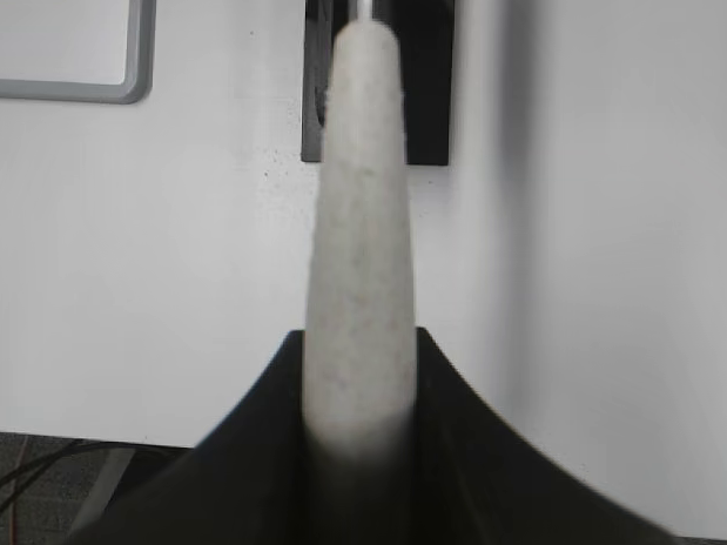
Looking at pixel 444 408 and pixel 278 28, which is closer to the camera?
pixel 444 408

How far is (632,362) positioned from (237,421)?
26.7 cm

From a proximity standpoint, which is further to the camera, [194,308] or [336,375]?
[194,308]

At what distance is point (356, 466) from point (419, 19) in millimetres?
260

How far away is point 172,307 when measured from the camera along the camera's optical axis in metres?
0.322

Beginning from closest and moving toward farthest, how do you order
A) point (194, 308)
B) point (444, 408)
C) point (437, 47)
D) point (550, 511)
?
point (550, 511) → point (444, 408) → point (437, 47) → point (194, 308)

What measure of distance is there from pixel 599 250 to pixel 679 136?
6.9 centimetres

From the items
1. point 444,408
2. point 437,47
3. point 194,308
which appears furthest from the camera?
point 194,308

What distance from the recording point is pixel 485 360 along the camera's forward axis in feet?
1.007

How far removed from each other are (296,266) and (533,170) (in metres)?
0.135

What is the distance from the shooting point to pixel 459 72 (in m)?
0.299

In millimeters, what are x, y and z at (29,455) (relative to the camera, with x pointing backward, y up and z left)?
(-1132, -351, 641)

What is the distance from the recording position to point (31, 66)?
31.7 cm

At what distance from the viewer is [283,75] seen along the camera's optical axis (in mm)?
308

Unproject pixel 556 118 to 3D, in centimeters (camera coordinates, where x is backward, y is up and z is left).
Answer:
(-29.5, 7.9, -9.9)

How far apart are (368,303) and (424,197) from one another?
0.220 m

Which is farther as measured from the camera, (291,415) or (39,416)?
(39,416)

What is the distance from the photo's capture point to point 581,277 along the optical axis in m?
0.299

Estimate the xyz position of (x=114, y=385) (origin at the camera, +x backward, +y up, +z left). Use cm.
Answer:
(-32.9, -6.4, 14.0)

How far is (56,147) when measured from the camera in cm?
32.3

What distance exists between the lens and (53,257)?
12.88 inches

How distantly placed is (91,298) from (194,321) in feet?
0.199

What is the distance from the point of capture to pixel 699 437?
299 mm
